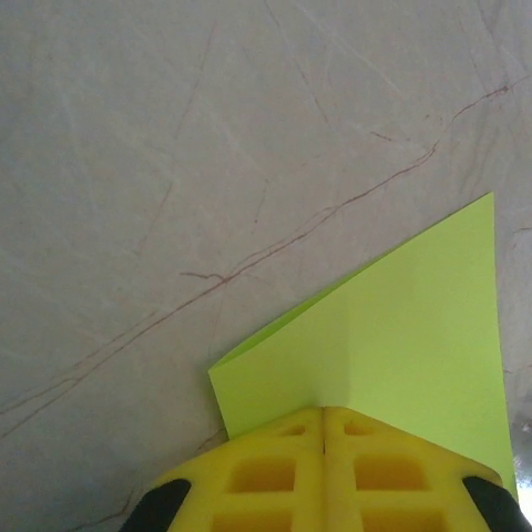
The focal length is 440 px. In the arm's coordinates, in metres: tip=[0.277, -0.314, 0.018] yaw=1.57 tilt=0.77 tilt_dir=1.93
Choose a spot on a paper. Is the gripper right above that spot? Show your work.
Paper: at (396, 344)
Spot straight below the gripper: (317, 428)
Offset right in the image ≈ 0.024 m
Offset up in the image ≈ 0.013 m
Image right, in the arm's axes = (cos(yaw), sin(yaw)) = (cos(1.57), sin(1.57)) = (0.001, 1.000)
Image up, in the arm's axes = (-sin(yaw), cos(yaw)) = (-1.000, 0.001)
Move = offset right × image right + offset up × image up = 0.024 × (0.001, 1.000) + 0.013 × (-1.000, 0.001) = (-0.013, 0.024) m
New position = tip + move = (0.277, -0.314) + (-0.013, 0.024) = (0.264, -0.290) m
Distance to move = √((-0.013)² + 0.024²) = 0.027 m
Lined up (within 0.02 m)? 0.027 ≥ 0.02, so no
